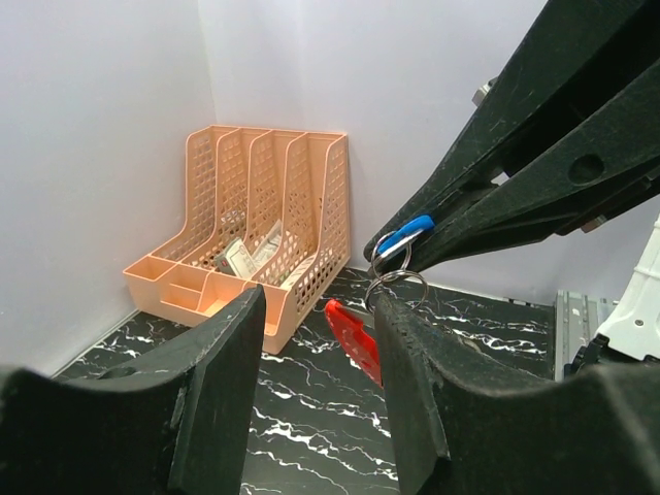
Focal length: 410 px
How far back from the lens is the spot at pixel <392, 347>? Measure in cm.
11.2

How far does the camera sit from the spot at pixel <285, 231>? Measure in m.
0.780

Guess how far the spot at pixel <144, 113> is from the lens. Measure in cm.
74.6

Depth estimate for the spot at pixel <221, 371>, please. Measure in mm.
90

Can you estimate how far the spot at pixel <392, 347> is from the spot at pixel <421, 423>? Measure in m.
0.033

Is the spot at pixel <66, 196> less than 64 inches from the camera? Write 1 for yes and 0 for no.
1

